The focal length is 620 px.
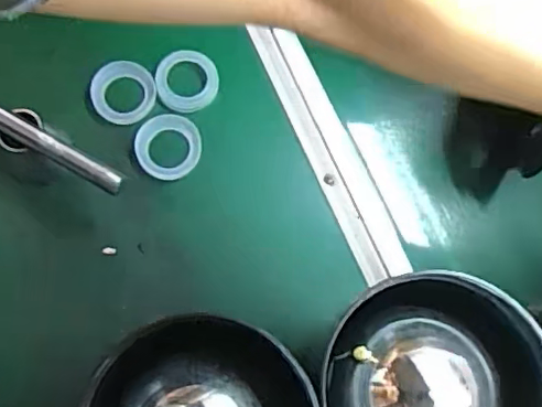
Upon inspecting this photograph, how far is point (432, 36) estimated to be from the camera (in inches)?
11.27

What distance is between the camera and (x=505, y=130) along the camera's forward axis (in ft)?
1.798

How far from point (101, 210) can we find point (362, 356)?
0.283 meters

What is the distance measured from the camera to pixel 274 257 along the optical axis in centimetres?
54.7

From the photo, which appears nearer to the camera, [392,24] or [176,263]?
[392,24]

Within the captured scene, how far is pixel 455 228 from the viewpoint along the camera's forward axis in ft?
1.805

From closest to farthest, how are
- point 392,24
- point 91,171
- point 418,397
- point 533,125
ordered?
1. point 392,24
2. point 418,397
3. point 91,171
4. point 533,125

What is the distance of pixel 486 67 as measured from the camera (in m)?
0.297

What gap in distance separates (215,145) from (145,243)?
11.0 cm

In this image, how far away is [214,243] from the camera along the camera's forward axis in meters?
0.545

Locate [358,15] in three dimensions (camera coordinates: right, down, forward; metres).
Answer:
(0.039, -0.084, 0.282)

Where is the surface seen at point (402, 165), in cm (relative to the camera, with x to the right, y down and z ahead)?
(12.0, -3.4, 57.0)

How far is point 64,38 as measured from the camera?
59.0cm

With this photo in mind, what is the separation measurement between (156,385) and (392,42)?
0.736 feet

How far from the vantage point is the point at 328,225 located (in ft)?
1.810

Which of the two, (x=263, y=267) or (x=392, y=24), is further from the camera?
(x=263, y=267)

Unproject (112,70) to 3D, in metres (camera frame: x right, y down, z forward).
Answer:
(-0.145, -0.122, 0.564)

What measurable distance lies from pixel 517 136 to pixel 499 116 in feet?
0.077

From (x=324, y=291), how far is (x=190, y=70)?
235mm

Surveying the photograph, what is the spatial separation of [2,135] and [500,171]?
1.382 ft

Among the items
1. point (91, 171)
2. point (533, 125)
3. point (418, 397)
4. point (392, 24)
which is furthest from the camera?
point (533, 125)

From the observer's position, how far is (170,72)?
56.9 centimetres
